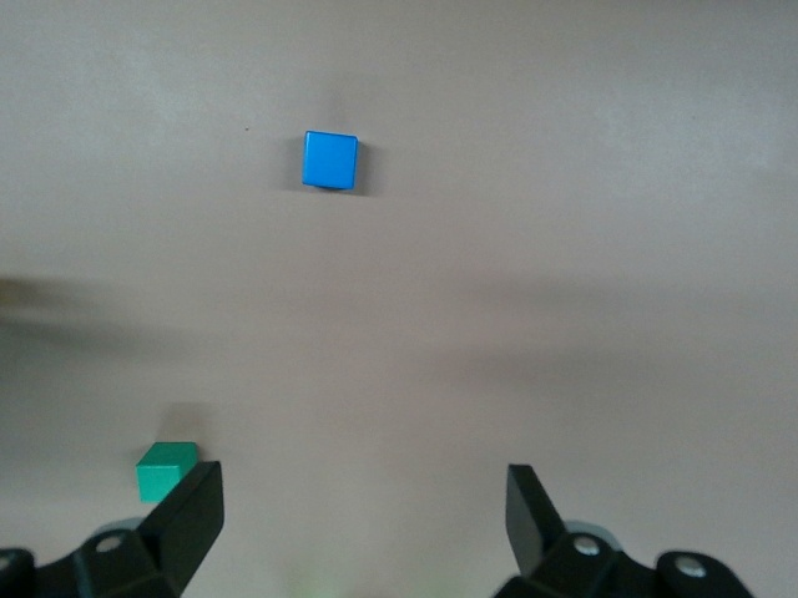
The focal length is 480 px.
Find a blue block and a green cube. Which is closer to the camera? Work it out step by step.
Blue block: at (331, 152), depth ≈ 45.6 cm
Green cube: at (167, 461), depth ≈ 54.1 cm
Depths: 45.6 < 54.1
Closer to the camera: blue block
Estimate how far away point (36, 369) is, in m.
0.54
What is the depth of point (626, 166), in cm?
52.5
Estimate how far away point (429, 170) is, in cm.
51.4
